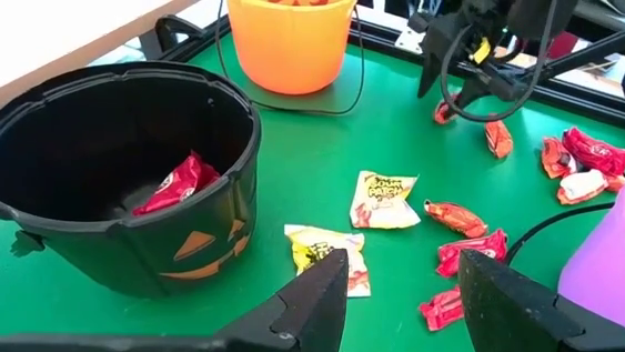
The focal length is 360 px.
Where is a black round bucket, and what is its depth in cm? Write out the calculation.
Location: (109, 123)
Endpoints: (130, 63), (130, 294)
Size in pixels = 294 − 63 = 231 px
True size ≈ 18.9 cm
Distance from the camera = focal length × true size / size in pixels = 360 × 18.9 / 231 = 29.5 cm
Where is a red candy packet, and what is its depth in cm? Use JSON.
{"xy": [193, 176], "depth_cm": 33.4}
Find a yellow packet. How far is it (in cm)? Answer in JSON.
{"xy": [381, 210], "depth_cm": 38.5}
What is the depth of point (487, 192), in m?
0.45
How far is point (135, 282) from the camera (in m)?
0.26
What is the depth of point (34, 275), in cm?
30.6
